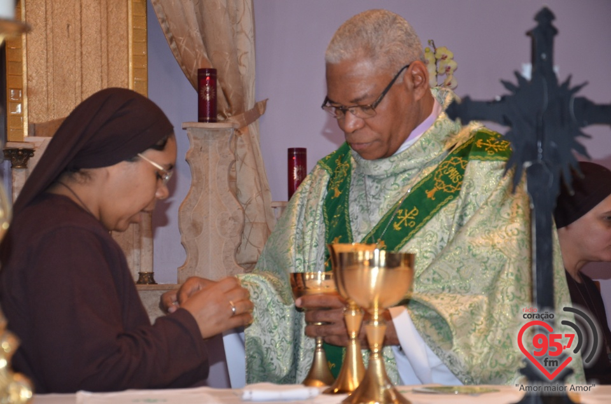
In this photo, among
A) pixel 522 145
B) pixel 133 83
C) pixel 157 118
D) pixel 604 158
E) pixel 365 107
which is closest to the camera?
pixel 522 145

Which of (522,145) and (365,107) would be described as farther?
(365,107)

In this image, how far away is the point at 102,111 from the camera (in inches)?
99.3

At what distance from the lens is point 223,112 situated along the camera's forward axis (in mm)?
5410

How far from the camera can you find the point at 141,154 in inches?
103

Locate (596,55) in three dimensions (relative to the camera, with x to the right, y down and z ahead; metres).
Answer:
(2.29, -1.15, 6.31)

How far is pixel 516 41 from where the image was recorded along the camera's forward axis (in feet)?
20.2

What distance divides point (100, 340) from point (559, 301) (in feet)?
5.04

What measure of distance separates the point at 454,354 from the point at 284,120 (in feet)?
11.1

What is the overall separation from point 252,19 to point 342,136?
1059 millimetres

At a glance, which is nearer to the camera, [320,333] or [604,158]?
[320,333]

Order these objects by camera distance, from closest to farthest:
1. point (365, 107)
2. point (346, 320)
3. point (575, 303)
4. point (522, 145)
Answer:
point (522, 145)
point (346, 320)
point (365, 107)
point (575, 303)

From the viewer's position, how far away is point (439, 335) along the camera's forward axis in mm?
2676

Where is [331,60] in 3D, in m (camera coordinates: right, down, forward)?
(0.11, -0.58, 3.30)

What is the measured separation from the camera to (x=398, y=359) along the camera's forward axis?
3010 mm

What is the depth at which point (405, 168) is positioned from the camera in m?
3.48

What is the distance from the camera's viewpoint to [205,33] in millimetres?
5410

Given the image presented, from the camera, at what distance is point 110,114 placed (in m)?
2.53

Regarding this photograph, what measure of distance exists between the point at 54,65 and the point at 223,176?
1.25m

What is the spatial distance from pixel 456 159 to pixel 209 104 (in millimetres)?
1915

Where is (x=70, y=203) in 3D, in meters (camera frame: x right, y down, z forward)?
(-0.72, 0.01, 2.45)

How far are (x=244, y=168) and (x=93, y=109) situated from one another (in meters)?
2.88

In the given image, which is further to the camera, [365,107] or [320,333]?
[365,107]
